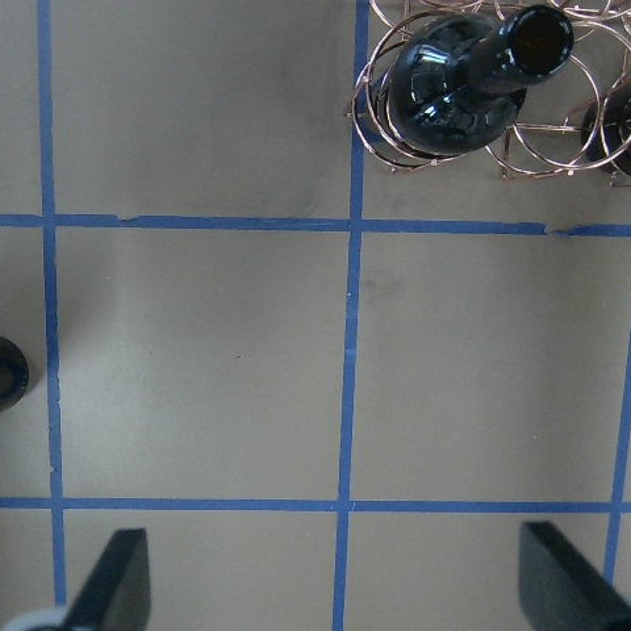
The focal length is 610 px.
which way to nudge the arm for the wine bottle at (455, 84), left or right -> Right.
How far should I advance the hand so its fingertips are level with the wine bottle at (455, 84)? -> About 14.5 centimetres.
